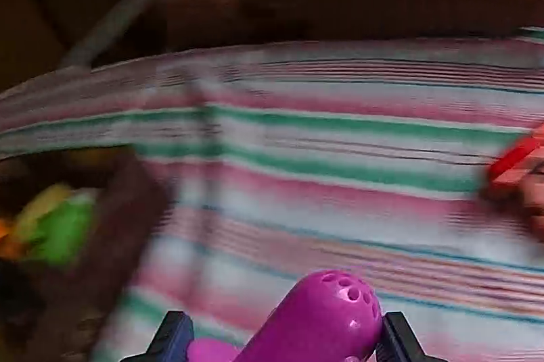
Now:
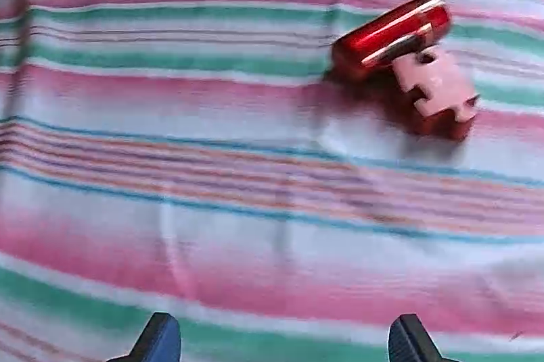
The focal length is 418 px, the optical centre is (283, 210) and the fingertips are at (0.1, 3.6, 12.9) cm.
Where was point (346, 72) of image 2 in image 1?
[486, 190]
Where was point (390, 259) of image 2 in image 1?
[514, 340]
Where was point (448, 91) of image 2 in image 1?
out of view
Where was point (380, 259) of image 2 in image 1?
[507, 339]
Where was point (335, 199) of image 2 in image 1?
[477, 293]
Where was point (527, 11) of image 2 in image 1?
out of view
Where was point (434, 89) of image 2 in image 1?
out of view
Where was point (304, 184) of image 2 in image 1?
[455, 281]
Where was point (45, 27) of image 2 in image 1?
[228, 126]
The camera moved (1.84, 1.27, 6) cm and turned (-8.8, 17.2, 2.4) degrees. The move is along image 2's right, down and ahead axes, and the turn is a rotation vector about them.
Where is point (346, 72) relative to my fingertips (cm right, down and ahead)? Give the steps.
In image 1: (486, 190)
Lens distortion: too large to triangulate
Depth by eye ≈ 18.6 cm
Right of the camera ≈ 2.9 cm
Down from the camera ≈ -6.4 cm
From the fingertips = (right, down, depth) - fingertips = (2.9, -6.4, 18.6) - (0.1, 3.6, 12.9) = (2.8, -10.0, 5.7) cm
Between the fingers? no
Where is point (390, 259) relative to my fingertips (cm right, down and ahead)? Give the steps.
In image 1: (514, 340)
Lens distortion: too large to triangulate
Depth by eye ≈ 15.1 cm
Right of the camera = (x - centre x) · depth / focal length = (390 - 283) · 15.1 / 418 = 3.9 cm
Down from the camera = (y - centre y) · depth / focal length = (259 - 210) · 15.1 / 418 = 1.8 cm
From the fingertips = (right, down, depth) - fingertips = (3.9, 1.8, 15.1) - (0.1, 3.6, 12.9) = (3.8, -1.8, 2.2) cm
Between the fingers? no
